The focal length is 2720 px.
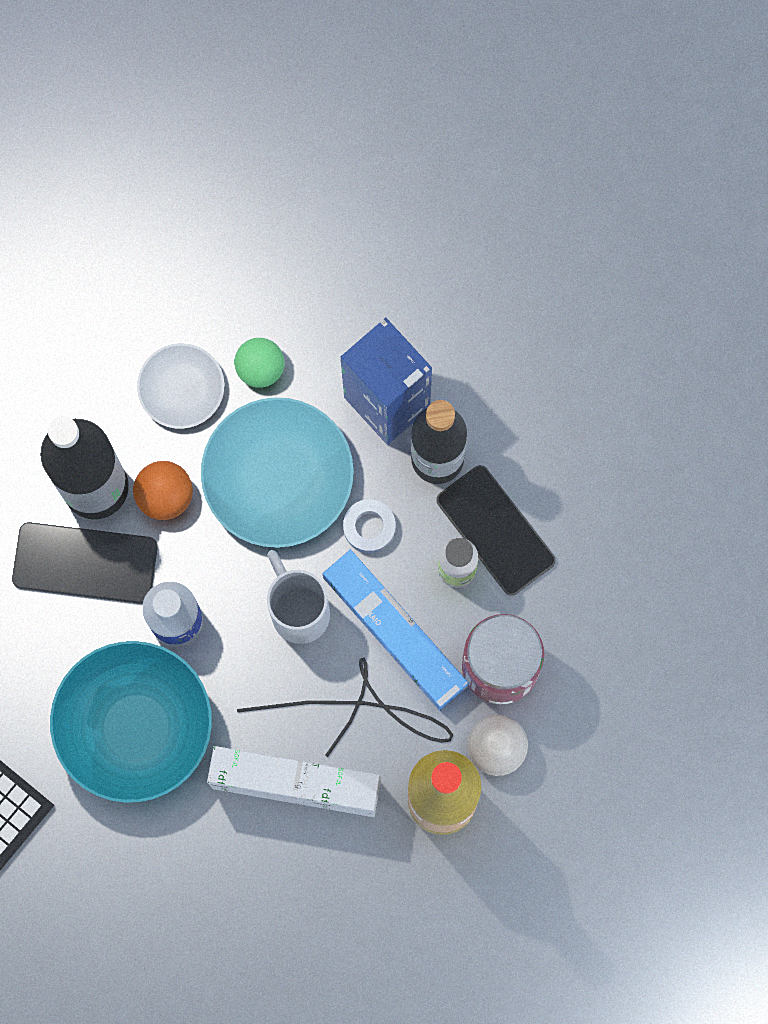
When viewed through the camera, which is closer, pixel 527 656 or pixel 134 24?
pixel 527 656

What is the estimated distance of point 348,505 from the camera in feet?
10.07

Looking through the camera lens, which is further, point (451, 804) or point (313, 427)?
point (313, 427)

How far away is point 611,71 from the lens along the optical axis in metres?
3.16

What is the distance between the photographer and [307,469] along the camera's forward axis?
3.07m

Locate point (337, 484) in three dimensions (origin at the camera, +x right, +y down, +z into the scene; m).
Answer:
(-0.052, -0.031, 3.059)

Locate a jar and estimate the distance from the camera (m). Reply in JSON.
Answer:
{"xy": [502, 658], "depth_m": 2.911}

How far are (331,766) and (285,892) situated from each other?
169mm

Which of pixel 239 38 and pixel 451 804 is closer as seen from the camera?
pixel 451 804

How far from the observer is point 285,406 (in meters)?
3.07

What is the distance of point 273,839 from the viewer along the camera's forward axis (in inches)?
118.25

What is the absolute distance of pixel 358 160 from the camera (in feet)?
10.31

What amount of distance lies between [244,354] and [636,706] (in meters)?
0.59

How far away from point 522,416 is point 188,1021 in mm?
769

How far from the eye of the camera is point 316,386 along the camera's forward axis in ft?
10.16

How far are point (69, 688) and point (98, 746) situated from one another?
0.08 metres

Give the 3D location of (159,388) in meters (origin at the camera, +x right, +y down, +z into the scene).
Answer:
(-0.255, -0.140, 3.092)

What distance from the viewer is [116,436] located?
308.7cm
